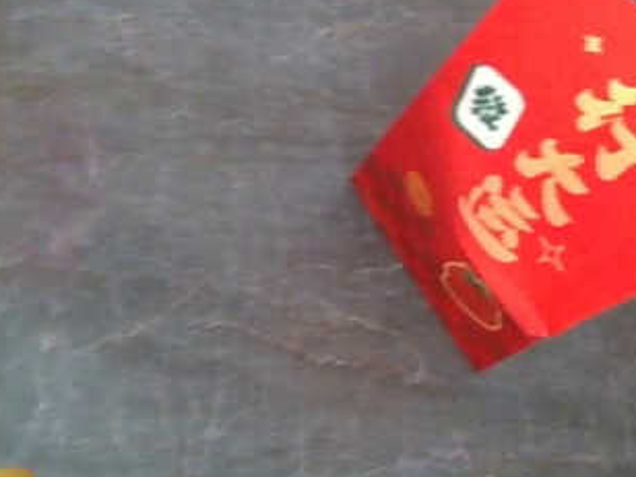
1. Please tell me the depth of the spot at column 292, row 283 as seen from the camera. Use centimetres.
It's about 36.0 centimetres away.
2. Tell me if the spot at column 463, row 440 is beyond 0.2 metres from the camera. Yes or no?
yes
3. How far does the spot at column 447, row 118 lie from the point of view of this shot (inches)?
The depth is 12.4 inches.
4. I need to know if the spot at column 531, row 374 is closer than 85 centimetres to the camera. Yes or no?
yes
